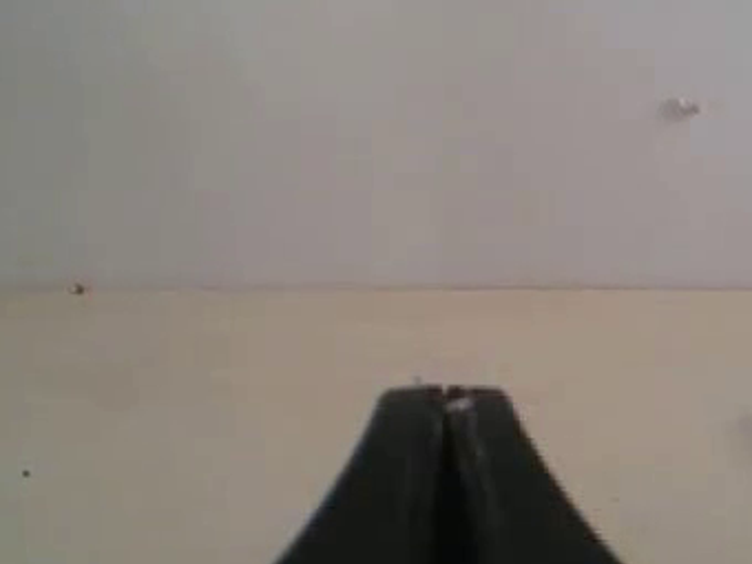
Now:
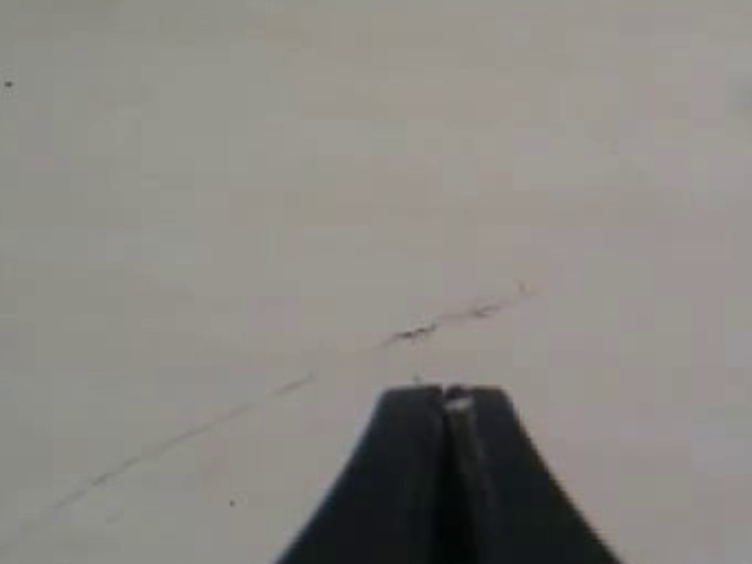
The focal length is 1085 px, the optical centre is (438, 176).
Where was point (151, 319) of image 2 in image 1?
out of view
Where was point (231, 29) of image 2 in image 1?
[239, 396]
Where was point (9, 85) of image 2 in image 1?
[26, 471]
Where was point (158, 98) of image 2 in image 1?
[169, 474]
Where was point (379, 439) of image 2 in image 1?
on the gripper
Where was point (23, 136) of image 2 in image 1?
[37, 525]
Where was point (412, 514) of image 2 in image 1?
on the gripper
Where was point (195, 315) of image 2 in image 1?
out of view
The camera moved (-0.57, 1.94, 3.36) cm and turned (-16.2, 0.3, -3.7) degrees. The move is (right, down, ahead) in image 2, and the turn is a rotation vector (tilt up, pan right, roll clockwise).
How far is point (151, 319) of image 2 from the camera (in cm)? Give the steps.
Same point in image 1: out of view, so can't triangulate
Estimated depth ≈ 38.3 cm
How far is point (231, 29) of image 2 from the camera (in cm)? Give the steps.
Same point in image 1: (239, 396)
Lens distortion: small
With the camera's turn undone = (239, 396) rotated by (16.2, -0.3, 3.7) degrees = (232, 73)
Shift in y = 73 − 29 = 44 px
Pixels from centre = 73 − 176 = -103 px
Depth = (focal length × move down − pixels from centre × move ahead) ÷ shift = (1085 × 1.94 − (-103) × 3.36) ÷ 44 = (2104.9 − (-346.08)) ÷ 44 = 2450.98 ÷ 44 = 55.7 cm
